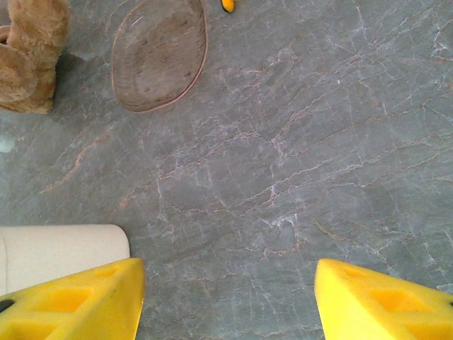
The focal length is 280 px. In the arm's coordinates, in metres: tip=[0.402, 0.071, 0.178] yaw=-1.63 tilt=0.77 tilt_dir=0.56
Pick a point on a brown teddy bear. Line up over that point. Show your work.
Brown teddy bear: at (37, 33)
Where the gripper would land: (323, 234)
Gap right in the image ≈ -0.315 m
Gap up in the image ≈ 0.237 m
Image right, in the arm's axes = (cos(yaw), sin(yaw)) = (cos(-1.63), sin(-1.63)) = (-0.059, -0.998)
Image up, in the arm's axes = (-sin(yaw), cos(yaw)) = (0.998, -0.059)
Move = gap right · image right + gap up · image up = -0.315 · (-0.059, -0.998) + 0.237 · (0.998, -0.059) = (0.255, 0.300) m
Target = tip + move = (0.402, 0.071) + (0.255, 0.300) = (0.657, 0.371) m
Length of the move = √(0.255² + 0.300²) = 0.394 m
Lined up before moving (within 0.02 m)? 0.394 ≥ 0.02, so no
